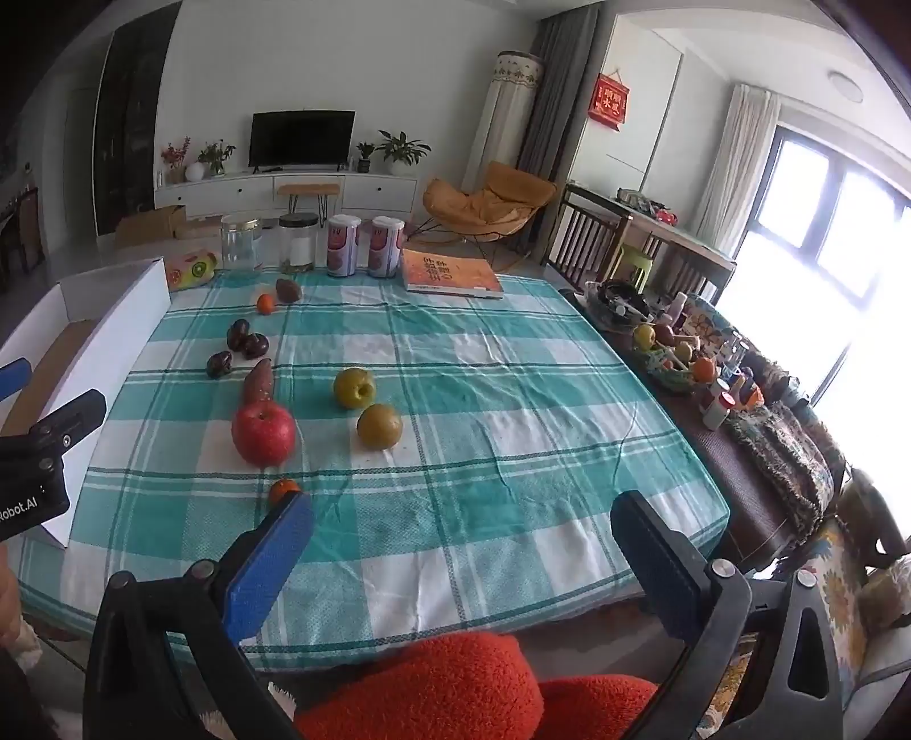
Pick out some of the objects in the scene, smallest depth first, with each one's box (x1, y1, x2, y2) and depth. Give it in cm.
red apple: [232, 401, 296, 468]; 27.5 cm
brown round pear: [356, 404, 403, 450]; 33.0 cm
green round fruit: [333, 367, 376, 409]; 36.2 cm
small orange tomato: [256, 293, 276, 315]; 48.8 cm
clear glass jar: [221, 214, 261, 270]; 52.4 cm
clear glass jar: [278, 212, 318, 274]; 57.7 cm
cylindrical snack can: [327, 214, 361, 277]; 58.2 cm
cylindrical snack can: [368, 216, 405, 278]; 62.3 cm
orange book: [402, 250, 503, 298]; 64.3 cm
black television: [249, 110, 355, 168]; 203.6 cm

